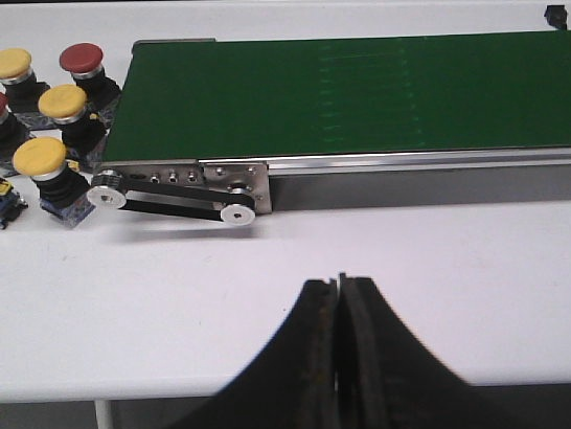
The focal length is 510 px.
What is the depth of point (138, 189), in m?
0.39
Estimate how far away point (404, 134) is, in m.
0.42
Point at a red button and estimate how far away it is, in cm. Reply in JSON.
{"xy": [80, 58], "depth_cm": 46.7}
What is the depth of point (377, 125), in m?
0.42
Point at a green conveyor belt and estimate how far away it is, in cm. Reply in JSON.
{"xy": [203, 99], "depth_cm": 44.1}
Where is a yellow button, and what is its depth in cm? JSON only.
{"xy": [38, 157], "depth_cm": 39.6}
